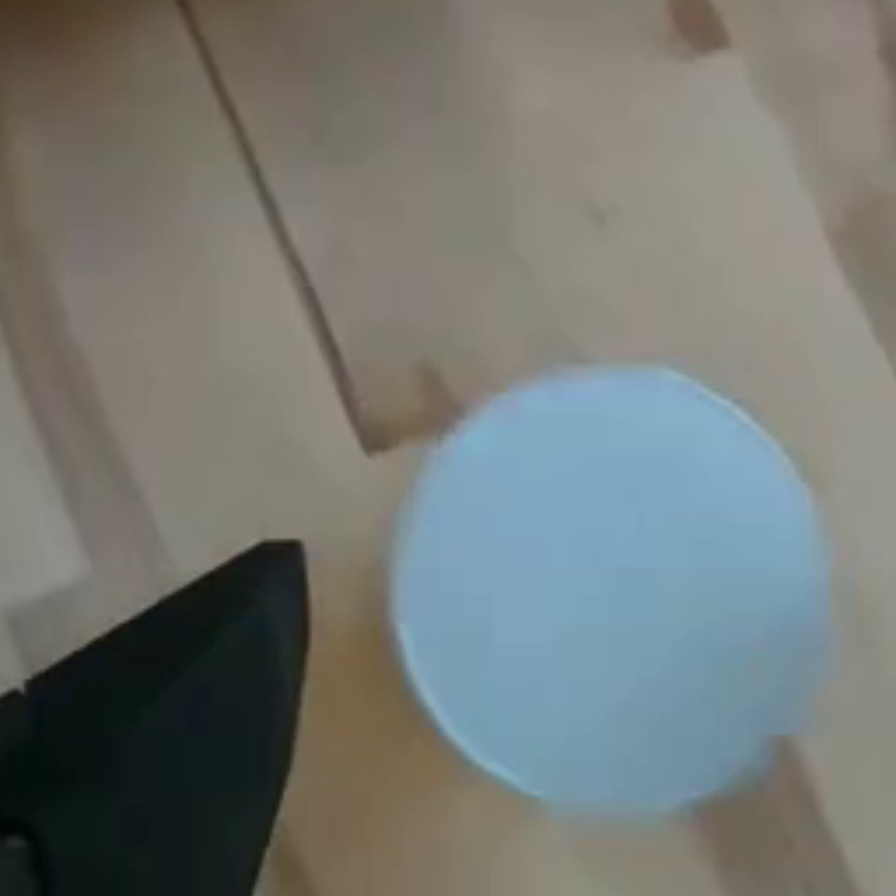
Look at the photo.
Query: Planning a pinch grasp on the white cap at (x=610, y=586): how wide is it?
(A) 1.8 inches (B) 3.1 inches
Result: (A) 1.8 inches
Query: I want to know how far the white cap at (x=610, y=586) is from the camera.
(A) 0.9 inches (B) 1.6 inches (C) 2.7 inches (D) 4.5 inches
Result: (D) 4.5 inches
